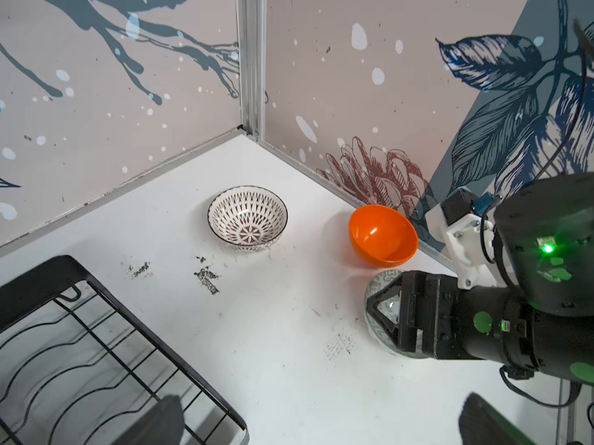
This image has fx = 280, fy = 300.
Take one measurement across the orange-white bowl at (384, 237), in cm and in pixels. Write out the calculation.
Actual size ≈ 11.1 cm
Edge pixels: (356, 209), (407, 260)
Size in pixels = √((407 − 356)² + (260 − 209)²) = 72 px
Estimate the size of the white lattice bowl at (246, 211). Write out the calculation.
Actual size ≈ 10.7 cm
Edge pixels: (223, 192), (273, 242)
Size in pixels = √((273 − 223)² + (242 − 192)²) = 71 px
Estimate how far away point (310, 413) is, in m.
0.332
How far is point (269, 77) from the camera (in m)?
0.600
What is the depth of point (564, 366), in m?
0.178
